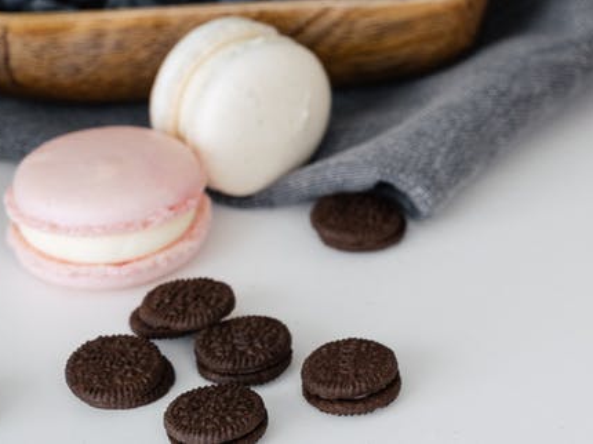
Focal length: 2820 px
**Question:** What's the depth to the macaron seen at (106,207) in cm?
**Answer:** ~71.4cm

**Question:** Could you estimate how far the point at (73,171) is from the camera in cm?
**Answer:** ~72.6cm

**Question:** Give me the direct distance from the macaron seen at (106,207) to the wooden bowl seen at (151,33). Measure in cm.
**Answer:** ~7.3cm

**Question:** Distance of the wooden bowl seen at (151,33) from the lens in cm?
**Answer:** ~77.2cm

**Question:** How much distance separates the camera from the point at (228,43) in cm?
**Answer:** ~75.6cm

